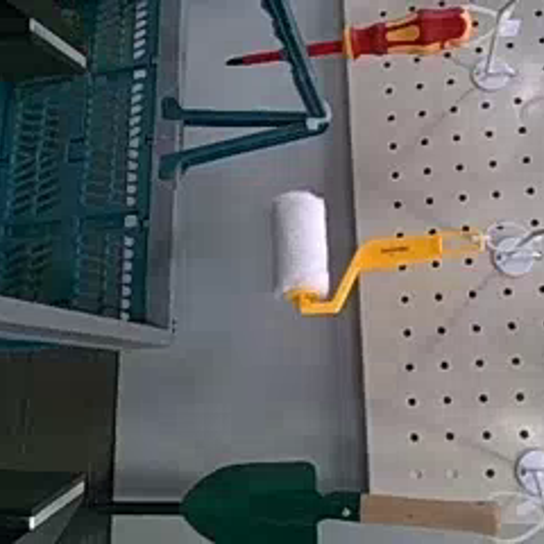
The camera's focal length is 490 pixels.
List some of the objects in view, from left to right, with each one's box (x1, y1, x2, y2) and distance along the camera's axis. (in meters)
- teal plastic crate: [82, 0, 161, 73]; 0.381 m
- red screwdriver: [227, 7, 474, 66]; 0.381 m
- yellow paint roller: [274, 190, 485, 315]; 0.359 m
- white pegboard hook: [471, 0, 519, 93]; 0.452 m

